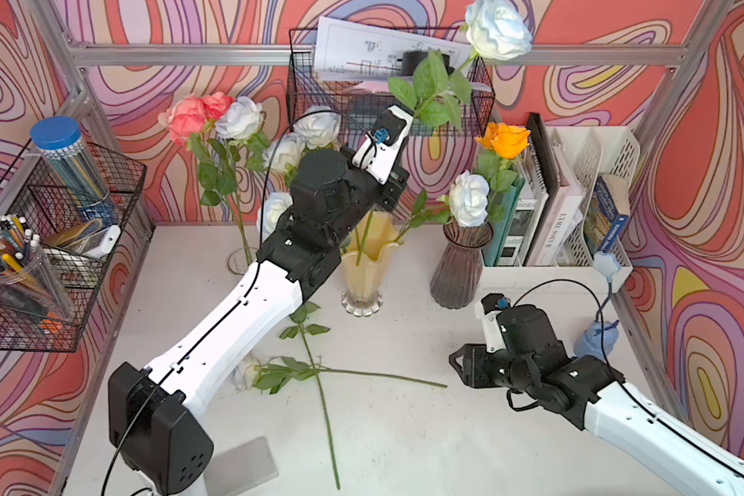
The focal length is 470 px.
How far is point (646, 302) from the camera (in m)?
1.073
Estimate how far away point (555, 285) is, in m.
0.726
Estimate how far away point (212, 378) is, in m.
0.474
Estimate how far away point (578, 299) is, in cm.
69.4
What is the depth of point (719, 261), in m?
0.847
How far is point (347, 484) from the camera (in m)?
0.840
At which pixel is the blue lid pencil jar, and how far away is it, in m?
(59, 141), 0.706 m
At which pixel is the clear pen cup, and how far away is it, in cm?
(9, 265), 58.8 cm
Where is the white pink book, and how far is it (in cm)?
(569, 203), 92.4 cm
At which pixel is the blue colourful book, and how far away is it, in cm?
(606, 219), 101.7 cm
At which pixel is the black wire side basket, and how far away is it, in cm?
(27, 275), 62.7 cm
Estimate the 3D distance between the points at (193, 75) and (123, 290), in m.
0.537
